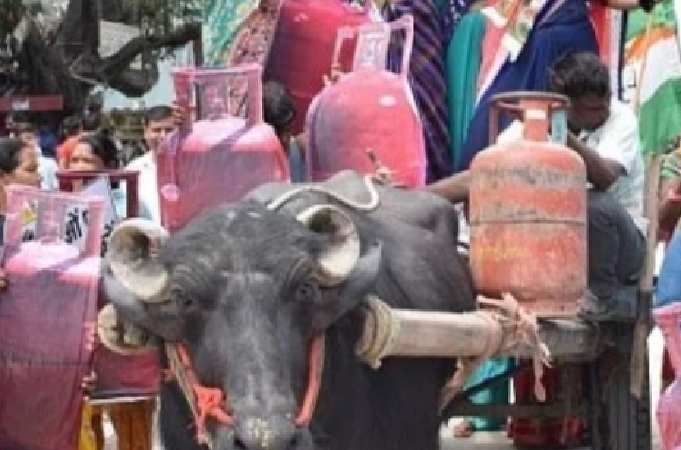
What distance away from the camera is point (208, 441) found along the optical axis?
2.93 metres

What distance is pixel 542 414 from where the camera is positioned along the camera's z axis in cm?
493

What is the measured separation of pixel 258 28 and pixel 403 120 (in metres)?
0.90

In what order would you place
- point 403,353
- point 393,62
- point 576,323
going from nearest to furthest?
1. point 403,353
2. point 576,323
3. point 393,62

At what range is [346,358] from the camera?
10.6 feet

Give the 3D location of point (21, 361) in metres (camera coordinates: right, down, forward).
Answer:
(-0.95, 0.41, 4.02)

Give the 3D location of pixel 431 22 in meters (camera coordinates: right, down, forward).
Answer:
(0.36, -0.81, 5.36)

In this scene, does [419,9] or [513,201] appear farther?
[419,9]

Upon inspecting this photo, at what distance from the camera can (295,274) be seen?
2927 mm

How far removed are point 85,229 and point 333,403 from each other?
124 cm

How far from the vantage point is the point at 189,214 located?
163 inches

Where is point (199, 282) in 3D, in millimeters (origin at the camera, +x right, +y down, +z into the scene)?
(-302, 123, 2899)

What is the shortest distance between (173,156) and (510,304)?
1189 millimetres

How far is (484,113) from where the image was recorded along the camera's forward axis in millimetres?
5048

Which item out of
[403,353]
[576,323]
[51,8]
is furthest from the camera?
[51,8]

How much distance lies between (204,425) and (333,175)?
1722mm

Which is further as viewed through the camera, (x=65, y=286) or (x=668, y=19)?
(x=668, y=19)

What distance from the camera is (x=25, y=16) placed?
16594 millimetres

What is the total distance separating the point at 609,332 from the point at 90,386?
1765mm

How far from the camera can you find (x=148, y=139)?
547cm

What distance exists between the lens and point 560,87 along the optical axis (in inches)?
183

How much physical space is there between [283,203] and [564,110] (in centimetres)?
107
